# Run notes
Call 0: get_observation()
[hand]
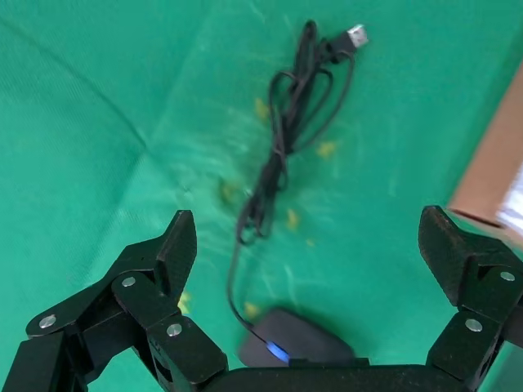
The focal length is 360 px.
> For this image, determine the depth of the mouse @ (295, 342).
about 30.4 cm
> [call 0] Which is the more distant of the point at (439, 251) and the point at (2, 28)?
the point at (2, 28)
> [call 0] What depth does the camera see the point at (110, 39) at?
about 21.8 cm
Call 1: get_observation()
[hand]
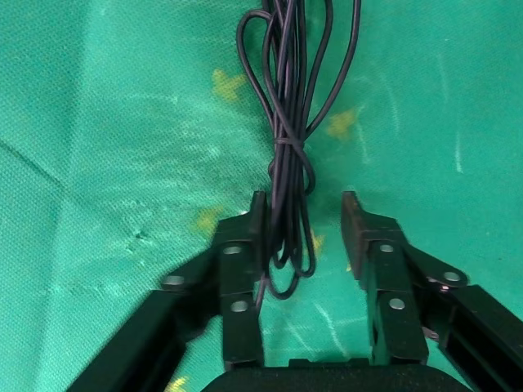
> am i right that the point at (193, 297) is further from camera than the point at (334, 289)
nope
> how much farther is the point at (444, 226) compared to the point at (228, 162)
about 3.0 cm
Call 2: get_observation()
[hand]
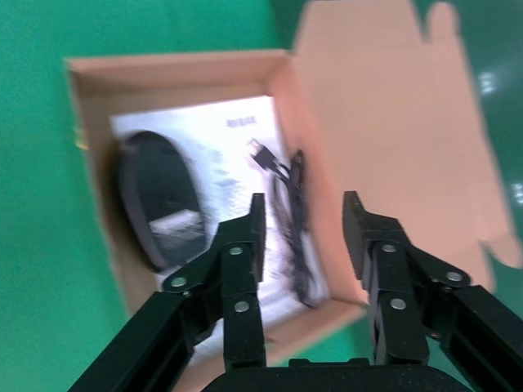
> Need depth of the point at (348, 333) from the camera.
about 36.4 cm
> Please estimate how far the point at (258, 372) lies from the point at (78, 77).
about 27.3 cm
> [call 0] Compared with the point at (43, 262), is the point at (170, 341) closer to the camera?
yep
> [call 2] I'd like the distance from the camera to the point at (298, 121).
about 35.3 cm
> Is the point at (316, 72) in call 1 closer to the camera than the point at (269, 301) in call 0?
yep
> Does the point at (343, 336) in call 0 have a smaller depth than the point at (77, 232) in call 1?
nope
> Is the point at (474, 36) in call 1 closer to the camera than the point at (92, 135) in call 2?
yep
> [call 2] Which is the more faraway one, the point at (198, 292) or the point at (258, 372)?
the point at (198, 292)
